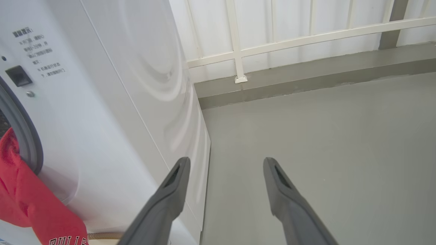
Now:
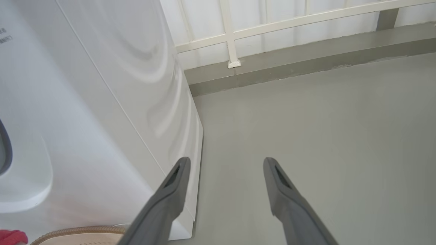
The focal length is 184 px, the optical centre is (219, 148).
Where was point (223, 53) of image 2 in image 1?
[231, 69]
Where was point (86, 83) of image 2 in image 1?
[119, 106]
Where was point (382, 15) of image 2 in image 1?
[384, 35]
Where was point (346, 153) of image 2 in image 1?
[349, 168]
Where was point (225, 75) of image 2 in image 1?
[232, 90]
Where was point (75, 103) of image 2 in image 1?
[110, 123]
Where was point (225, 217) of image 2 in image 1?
[231, 227]
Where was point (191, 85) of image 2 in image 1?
[200, 98]
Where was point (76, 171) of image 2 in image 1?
[101, 180]
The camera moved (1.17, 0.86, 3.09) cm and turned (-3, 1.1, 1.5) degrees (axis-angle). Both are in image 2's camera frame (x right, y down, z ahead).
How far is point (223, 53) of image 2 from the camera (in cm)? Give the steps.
Same point in image 1: (231, 69)
Lens distortion: small
Without the rotation = (231, 69) rotated by (3, -1.1, -1.5) degrees = (225, 57)
Parallax in y = 57 - 53 = 4 px, too small to triangulate
Estimated depth ~ 112.8 cm
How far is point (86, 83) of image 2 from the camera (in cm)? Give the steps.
Same point in image 1: (119, 106)
Lens distortion: small
Without the rotation = (119, 106) rotated by (3, -1.1, -1.5) degrees = (112, 98)
Parallax in x = 112 - 86 = 26 px
Pixels from centre = 112 - 219 = -107 px
Depth = (focal length * move right - pixels from centre * move ahead) / parallax = (184 * 1.17 - (-107) * 3.09) / 26 = (215.28 - (-330.63)) / 26 = 545.91 / 26 = 21.0 cm
